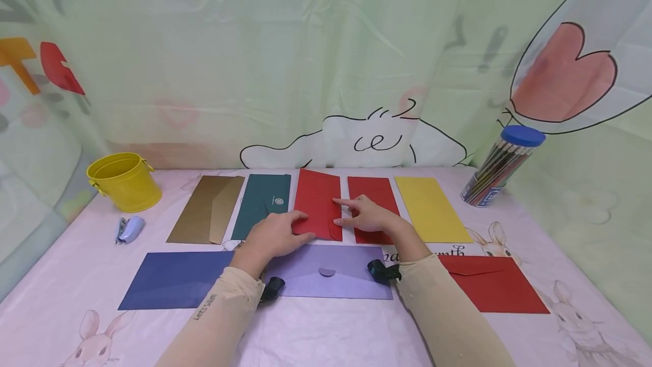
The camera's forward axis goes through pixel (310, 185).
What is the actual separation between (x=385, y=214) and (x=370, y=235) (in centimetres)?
9.1

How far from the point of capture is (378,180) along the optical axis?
25.24 inches

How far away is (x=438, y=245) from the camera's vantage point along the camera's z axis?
49.2cm

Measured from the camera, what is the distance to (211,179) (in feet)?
2.041

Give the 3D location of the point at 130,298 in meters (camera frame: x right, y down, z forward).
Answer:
(-0.293, 0.205, 0.396)

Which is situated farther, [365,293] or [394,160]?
[394,160]

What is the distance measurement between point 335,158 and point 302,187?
0.149 m

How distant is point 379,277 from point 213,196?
402mm

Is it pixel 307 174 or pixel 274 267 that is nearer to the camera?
pixel 274 267

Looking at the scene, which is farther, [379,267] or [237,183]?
[237,183]

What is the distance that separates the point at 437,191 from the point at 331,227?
0.999 ft

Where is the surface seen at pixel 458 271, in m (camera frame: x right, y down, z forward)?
(0.266, 0.173, 0.439)

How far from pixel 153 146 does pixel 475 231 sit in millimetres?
765

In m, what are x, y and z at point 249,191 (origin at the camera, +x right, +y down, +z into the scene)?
(-0.149, 0.020, 0.591)

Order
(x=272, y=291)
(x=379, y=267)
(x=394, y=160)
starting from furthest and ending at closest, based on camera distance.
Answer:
(x=394, y=160)
(x=379, y=267)
(x=272, y=291)

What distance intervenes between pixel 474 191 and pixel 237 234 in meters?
0.544

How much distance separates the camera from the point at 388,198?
0.589 metres

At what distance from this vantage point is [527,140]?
0.444 meters

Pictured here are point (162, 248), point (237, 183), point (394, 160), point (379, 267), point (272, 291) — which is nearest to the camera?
point (272, 291)

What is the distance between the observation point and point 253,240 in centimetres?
39.1

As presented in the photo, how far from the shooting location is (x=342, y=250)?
0.478m

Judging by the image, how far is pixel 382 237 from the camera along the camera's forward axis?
1.655 ft

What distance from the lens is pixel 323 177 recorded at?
0.637 meters
